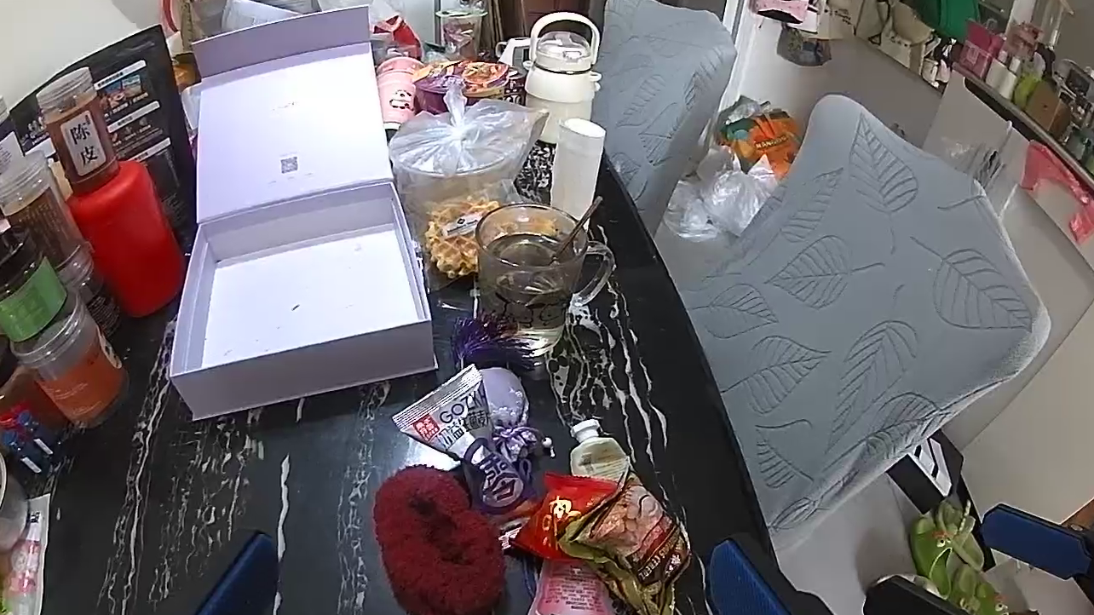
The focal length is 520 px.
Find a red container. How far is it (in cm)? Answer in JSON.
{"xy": [129, 233], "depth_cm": 41.2}
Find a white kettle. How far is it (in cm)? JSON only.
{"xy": [564, 83], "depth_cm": 62.1}
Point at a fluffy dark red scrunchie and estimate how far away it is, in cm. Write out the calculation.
Pixel: (440, 552)
Endpoints: (384, 561), (494, 529)
Apparent span = √((494 − 384)² + (561 − 529)²) = 115 px
Real span ≈ 7.1 cm
Distance = focal length × real span ÷ apparent span = 520 × 7.1 ÷ 115 = 32.1 cm
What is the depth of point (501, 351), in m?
0.442
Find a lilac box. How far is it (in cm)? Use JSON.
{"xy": [303, 295], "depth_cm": 49.6}
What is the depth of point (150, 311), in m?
0.478
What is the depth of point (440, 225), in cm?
51.2
